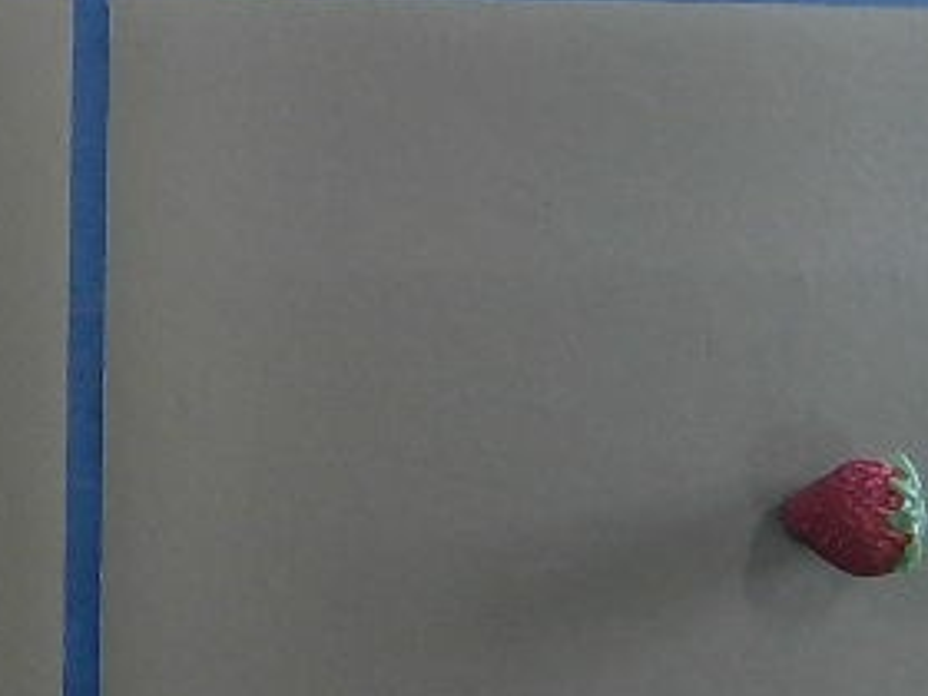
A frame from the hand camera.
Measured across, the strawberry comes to 4 cm.
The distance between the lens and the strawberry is 41 cm.
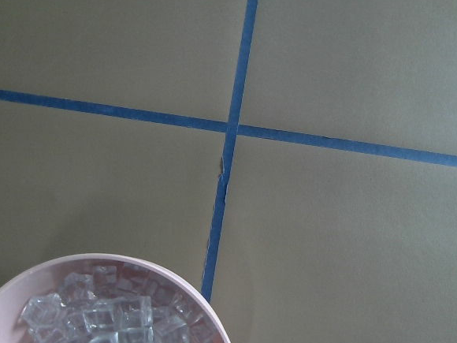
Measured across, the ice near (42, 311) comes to 3 cm.
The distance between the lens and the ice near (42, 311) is 29 cm.
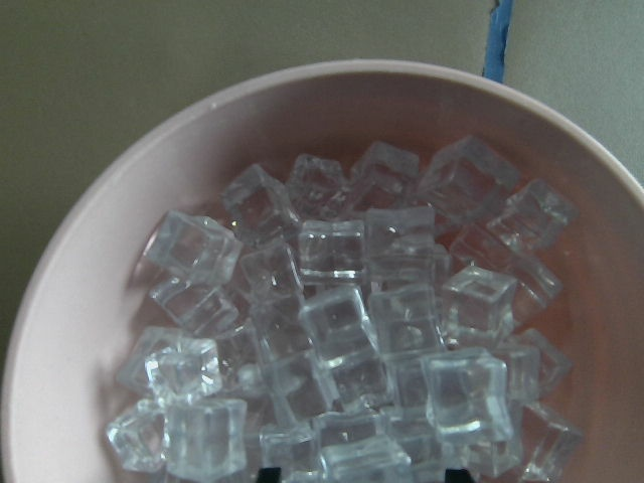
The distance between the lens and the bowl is 14 cm.
